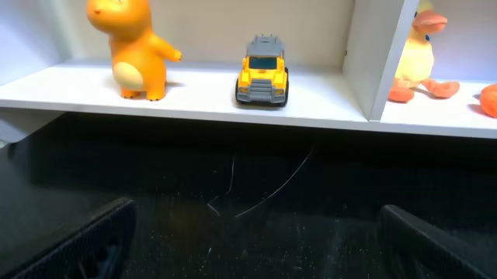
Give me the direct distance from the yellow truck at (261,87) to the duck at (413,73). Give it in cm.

Around 20.1cm

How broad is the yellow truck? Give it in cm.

Around 5.3cm

